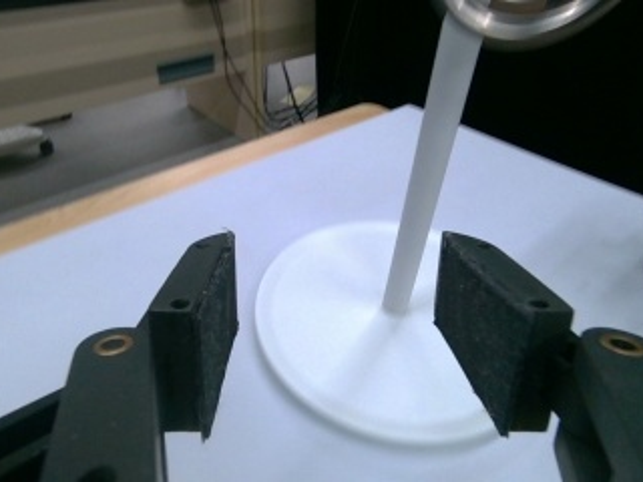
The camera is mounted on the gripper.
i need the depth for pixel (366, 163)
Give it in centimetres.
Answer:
51.7 centimetres
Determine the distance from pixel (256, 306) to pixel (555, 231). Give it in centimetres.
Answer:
29.9 centimetres
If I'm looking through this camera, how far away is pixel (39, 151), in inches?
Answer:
63.5 inches
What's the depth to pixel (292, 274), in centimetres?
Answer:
34.5 centimetres
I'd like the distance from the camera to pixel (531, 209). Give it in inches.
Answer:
18.0 inches
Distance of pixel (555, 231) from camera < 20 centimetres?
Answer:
no
